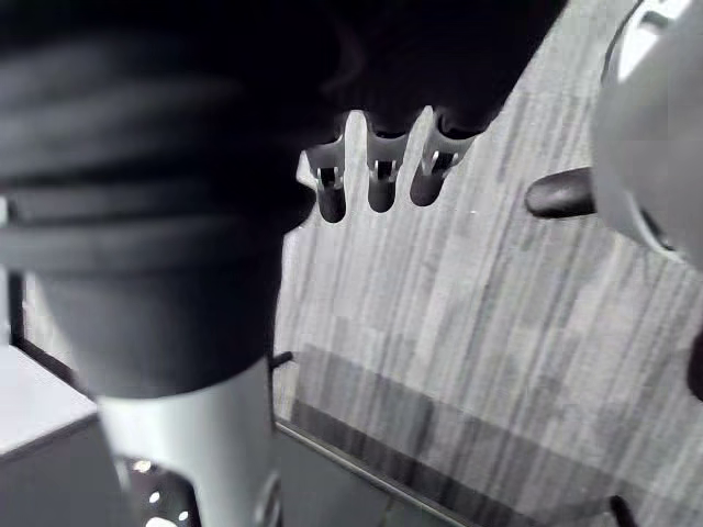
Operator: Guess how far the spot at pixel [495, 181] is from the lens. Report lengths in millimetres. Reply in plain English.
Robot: That's 562 mm.
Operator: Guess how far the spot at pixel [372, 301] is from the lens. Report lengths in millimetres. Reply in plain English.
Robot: That's 695 mm.
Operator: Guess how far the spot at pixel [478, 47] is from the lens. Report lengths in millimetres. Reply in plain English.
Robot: That's 70 mm.
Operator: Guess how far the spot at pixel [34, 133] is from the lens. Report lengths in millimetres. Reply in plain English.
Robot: That's 41 mm.
